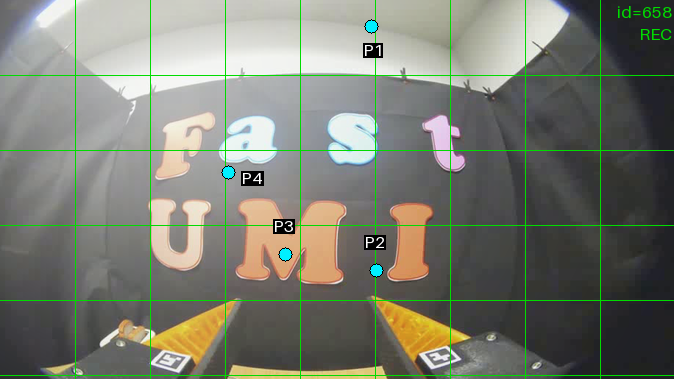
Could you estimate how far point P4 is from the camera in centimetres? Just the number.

80.8

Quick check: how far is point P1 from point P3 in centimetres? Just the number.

222.3

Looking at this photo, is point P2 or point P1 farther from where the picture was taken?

point P1

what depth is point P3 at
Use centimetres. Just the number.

73.0

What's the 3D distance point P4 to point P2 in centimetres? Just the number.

64.7

